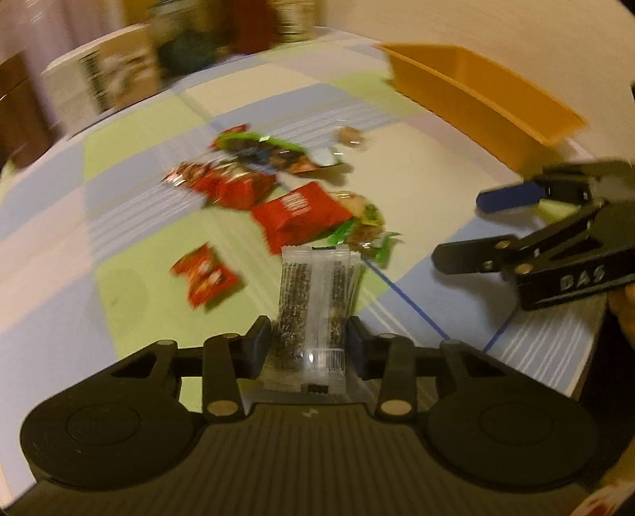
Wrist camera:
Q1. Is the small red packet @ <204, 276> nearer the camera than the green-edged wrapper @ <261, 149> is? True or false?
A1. True.

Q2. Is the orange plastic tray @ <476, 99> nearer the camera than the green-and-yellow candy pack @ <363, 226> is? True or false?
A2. False.

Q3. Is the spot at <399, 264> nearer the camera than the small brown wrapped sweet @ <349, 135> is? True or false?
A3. True.

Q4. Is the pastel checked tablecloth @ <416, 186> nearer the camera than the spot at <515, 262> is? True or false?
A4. False.

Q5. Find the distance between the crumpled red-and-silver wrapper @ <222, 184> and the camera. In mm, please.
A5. The camera is 217 millimeters from the crumpled red-and-silver wrapper @ <222, 184>.

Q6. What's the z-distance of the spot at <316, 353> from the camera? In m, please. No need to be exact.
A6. Around 0.14 meters.

